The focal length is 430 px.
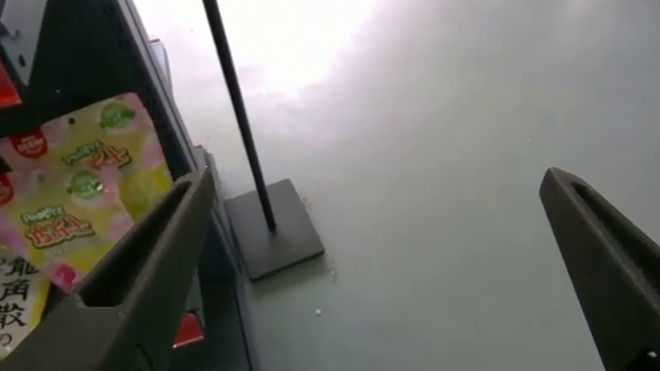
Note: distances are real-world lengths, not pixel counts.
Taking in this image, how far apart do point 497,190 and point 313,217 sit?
0.616 m

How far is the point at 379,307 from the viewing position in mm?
1143

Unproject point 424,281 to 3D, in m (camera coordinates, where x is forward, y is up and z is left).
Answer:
(1.197, -0.272, -0.267)

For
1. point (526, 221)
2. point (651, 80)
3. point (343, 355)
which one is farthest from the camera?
point (651, 80)

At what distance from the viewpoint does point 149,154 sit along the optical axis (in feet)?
2.020

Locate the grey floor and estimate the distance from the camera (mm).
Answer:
(475, 119), 1587 mm

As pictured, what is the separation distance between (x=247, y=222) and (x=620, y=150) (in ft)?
4.415

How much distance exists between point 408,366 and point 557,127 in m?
1.078

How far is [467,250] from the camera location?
126.4cm

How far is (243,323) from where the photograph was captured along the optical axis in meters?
0.998

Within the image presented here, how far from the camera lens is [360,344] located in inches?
42.58

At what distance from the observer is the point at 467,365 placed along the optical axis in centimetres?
106.0

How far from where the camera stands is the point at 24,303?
23.01 inches

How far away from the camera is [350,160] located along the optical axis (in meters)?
1.439

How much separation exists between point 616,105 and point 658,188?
0.414m

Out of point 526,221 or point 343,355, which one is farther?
point 526,221

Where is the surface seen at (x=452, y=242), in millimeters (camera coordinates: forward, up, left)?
(1276, -172, -371)

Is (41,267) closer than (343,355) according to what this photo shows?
Yes
